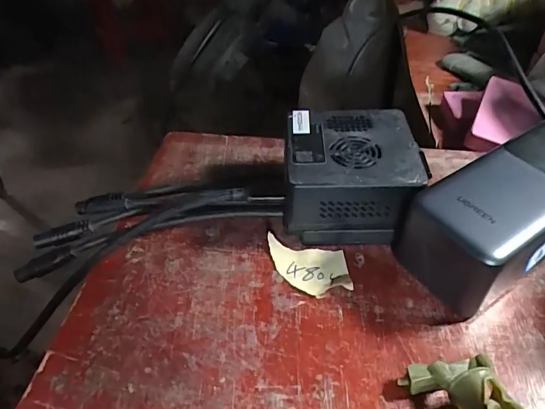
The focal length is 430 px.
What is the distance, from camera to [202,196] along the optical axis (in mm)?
277

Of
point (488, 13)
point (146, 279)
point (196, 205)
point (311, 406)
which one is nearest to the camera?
point (311, 406)

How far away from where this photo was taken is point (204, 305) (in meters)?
0.23

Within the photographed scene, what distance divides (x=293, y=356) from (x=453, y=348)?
80mm

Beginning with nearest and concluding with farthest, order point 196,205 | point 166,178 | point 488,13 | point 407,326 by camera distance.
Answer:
point 407,326
point 196,205
point 166,178
point 488,13

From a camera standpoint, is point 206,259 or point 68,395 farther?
point 206,259

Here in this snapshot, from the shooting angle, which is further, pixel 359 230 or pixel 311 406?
pixel 359 230

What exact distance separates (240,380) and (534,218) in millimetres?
162

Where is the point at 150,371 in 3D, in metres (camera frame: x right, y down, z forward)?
(-0.058, 0.080, 0.208)

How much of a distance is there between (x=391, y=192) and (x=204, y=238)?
0.12 m

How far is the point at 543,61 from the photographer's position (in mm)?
318

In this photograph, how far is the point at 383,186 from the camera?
22.8 cm

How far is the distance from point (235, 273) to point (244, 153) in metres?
0.11

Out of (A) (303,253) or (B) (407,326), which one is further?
(A) (303,253)

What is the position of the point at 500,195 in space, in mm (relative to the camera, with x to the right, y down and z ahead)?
(114, -5, 212)

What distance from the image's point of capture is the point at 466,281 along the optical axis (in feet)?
0.68

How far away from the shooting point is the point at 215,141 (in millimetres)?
334

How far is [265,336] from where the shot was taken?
0.22m

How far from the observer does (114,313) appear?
0.754 feet

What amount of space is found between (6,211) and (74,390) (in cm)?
137.9

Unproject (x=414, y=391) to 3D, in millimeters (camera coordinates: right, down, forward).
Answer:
(63, 83, 191)

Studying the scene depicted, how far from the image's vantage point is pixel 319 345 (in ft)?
0.70

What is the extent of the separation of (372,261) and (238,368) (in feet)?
0.32
